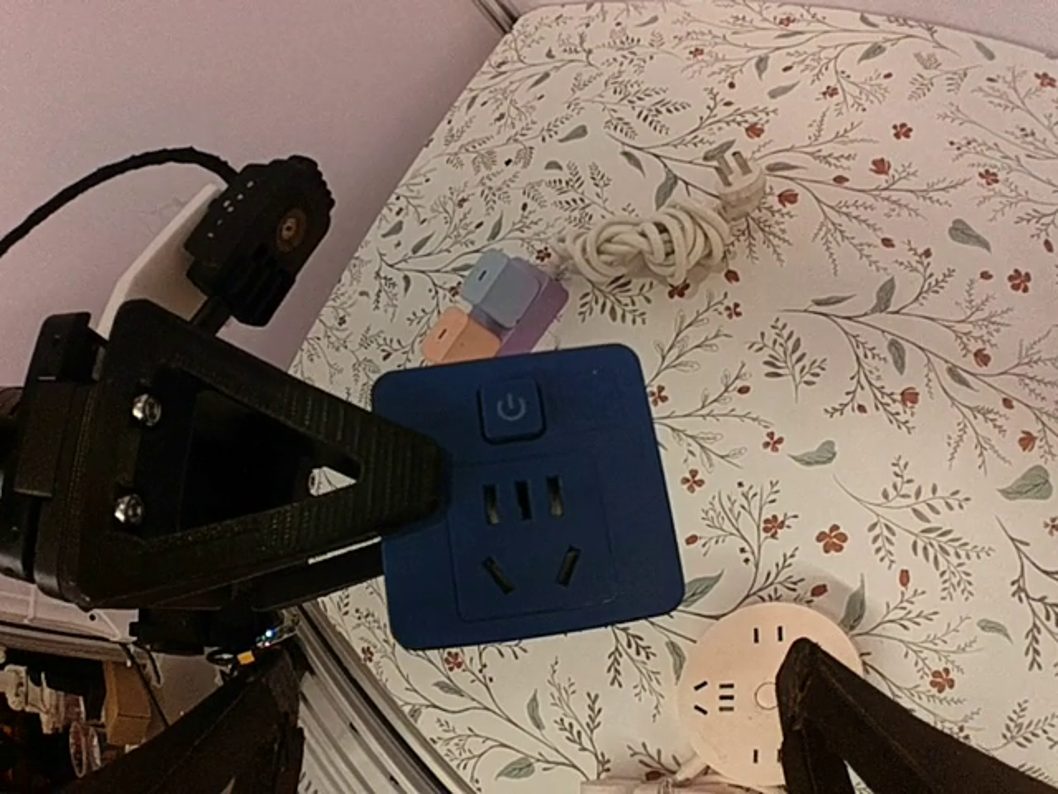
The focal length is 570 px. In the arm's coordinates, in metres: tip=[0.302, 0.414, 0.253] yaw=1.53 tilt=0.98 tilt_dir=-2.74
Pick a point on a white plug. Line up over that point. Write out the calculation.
White plug: at (744, 186)
Where the gripper would land: (757, 634)
Offset right in the picture ~ 0.041 m, after correcting for the viewing angle (in raw pixels, the point is left of the landing spot)
Offset up in the picture ~ 0.261 m
Picture right, in the arm's axes = (cos(yaw), sin(yaw)) = (cos(1.53), sin(1.53)) = (0.041, 0.999)
Picture up, in the arm's axes = (-sin(yaw), cos(yaw)) = (-0.999, 0.041)
Move = offset right * picture right + offset up * picture up = 0.041 * (0.041, 0.999) + 0.261 * (-0.999, 0.041) = (-0.259, 0.052) m
Target = tip + move = (0.302, 0.414) + (-0.259, 0.052) = (0.043, 0.466) m
Distance to move = sqrt((-0.259)**2 + 0.052**2) = 0.264 m
Lined up already (within 0.02 m)? 0.264 >= 0.02, so no
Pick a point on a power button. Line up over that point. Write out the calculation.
Power button: at (513, 414)
Where the gripper would land: (757, 634)
Offset right in the picture ~ -0.003 m
Offset up in the picture ~ 0.053 m
Picture right, in the arm's axes = (cos(yaw), sin(yaw)) = (cos(1.53), sin(1.53)) = (0.041, 0.999)
Picture up, in the arm's axes = (-sin(yaw), cos(yaw)) = (-0.999, 0.041)
Move = offset right * picture right + offset up * picture up = -0.003 * (0.041, 0.999) + 0.053 * (-0.999, 0.041) = (-0.053, -0.001) m
Target = tip + move = (0.302, 0.414) + (-0.053, -0.001) = (0.249, 0.413) m
Distance to move = sqrt((-0.053)**2 + (-0.001)**2) = 0.053 m
Lined up already (within 0.02 m)? 0.053 >= 0.02, so no
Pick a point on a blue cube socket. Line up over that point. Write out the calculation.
Blue cube socket: at (552, 538)
Where the gripper would land: (757, 634)
Offset right in the picture ~ 0.001 m
Offset up in the picture ~ 0.028 m
Picture right, in the arm's axes = (cos(yaw), sin(yaw)) = (cos(1.53), sin(1.53)) = (0.041, 0.999)
Picture up, in the arm's axes = (-sin(yaw), cos(yaw)) = (-0.999, 0.041)
Move = offset right * picture right + offset up * picture up = 0.001 * (0.041, 0.999) + 0.028 * (-0.999, 0.041) = (-0.028, 0.002) m
Target = tip + move = (0.302, 0.414) + (-0.028, 0.002) = (0.274, 0.416) m
Distance to move = sqrt((-0.028)**2 + 0.002**2) = 0.028 m
Lined up already (within 0.02 m)? 0.028 >= 0.02, so no
